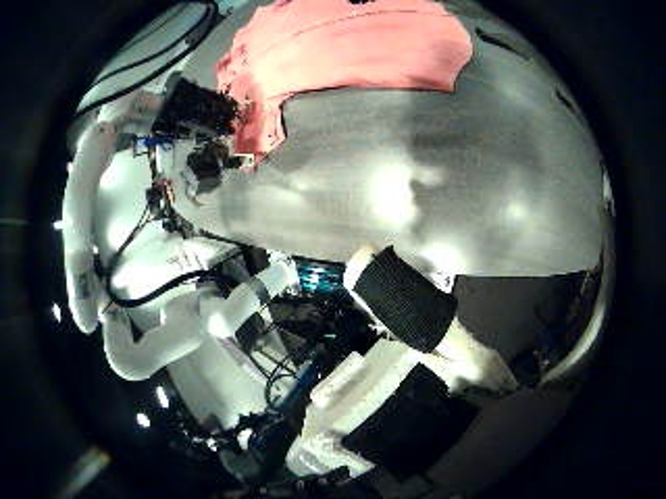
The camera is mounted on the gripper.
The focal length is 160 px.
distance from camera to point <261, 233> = 0.427 m
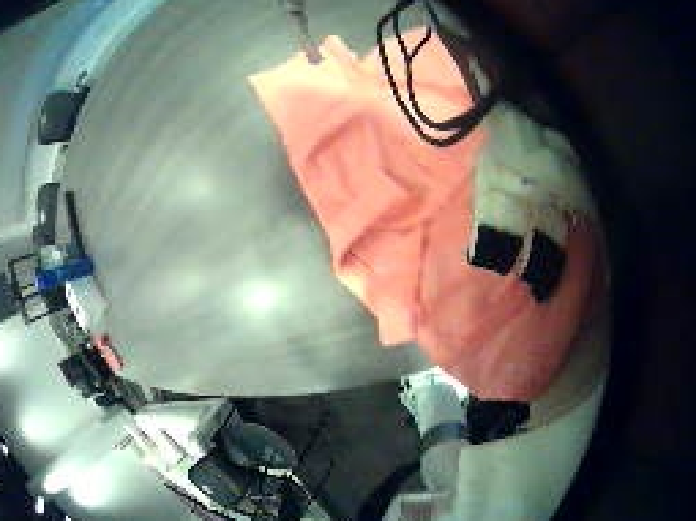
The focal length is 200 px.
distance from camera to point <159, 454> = 0.915 m
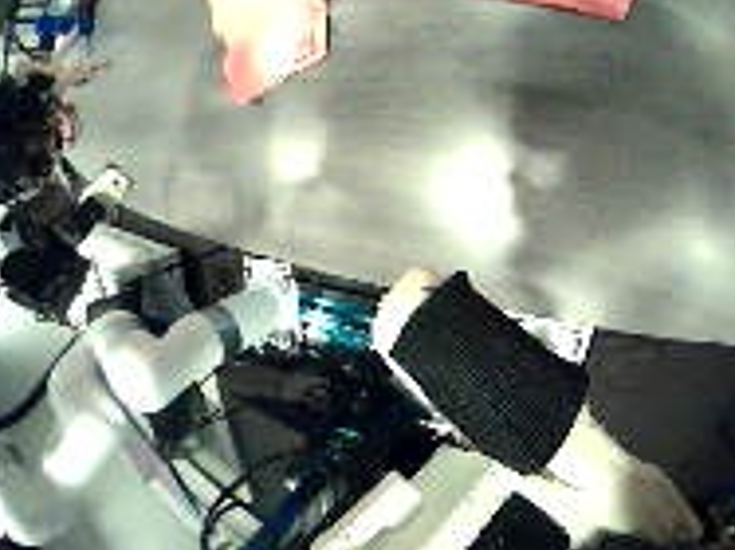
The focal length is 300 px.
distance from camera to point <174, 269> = 1.670 m
